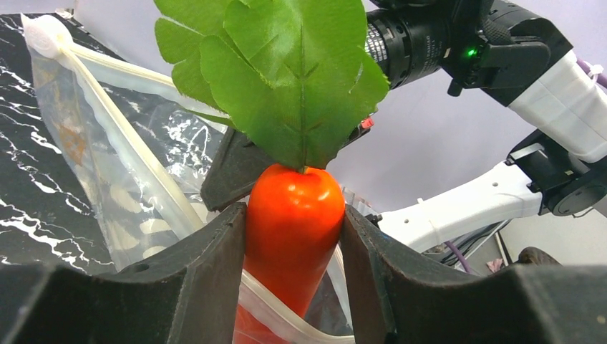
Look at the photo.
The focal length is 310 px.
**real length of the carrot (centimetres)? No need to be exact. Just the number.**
6

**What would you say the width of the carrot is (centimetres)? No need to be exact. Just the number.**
4

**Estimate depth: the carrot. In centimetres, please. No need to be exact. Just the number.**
12

